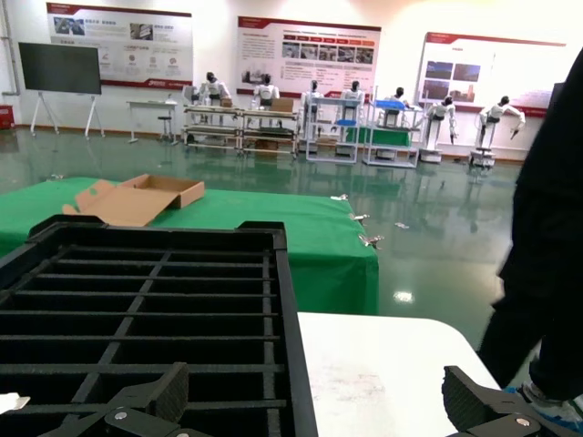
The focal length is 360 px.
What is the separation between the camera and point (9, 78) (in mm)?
7494

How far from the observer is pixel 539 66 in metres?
7.443

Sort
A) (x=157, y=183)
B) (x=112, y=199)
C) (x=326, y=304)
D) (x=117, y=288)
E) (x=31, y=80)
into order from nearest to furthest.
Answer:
(x=117, y=288) → (x=326, y=304) → (x=112, y=199) → (x=157, y=183) → (x=31, y=80)

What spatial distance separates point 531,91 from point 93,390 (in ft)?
31.009

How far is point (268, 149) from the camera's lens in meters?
7.001

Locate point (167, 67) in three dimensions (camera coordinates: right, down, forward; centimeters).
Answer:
(-269.1, -326.3, 755.3)

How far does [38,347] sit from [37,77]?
8.547 meters

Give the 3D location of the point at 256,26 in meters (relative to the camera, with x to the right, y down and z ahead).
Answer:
(-0.789, -4.135, 7.550)

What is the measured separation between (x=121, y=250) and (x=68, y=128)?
9.027 m

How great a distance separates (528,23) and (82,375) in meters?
9.601

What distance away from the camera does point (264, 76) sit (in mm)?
7707

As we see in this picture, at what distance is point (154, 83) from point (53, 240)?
821.6cm

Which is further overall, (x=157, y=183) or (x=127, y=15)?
(x=127, y=15)

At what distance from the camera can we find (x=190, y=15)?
739.9 centimetres

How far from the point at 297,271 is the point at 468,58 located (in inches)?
325.96

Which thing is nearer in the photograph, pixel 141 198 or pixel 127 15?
pixel 141 198

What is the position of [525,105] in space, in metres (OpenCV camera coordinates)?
(5.010, -2.505, 7.636)

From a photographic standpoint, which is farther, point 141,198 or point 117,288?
point 141,198

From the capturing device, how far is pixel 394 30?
7502 mm

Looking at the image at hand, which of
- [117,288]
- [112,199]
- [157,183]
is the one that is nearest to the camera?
[117,288]

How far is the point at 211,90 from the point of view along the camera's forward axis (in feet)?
22.579

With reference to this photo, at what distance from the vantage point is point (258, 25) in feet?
24.746

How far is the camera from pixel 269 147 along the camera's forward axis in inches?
275.09
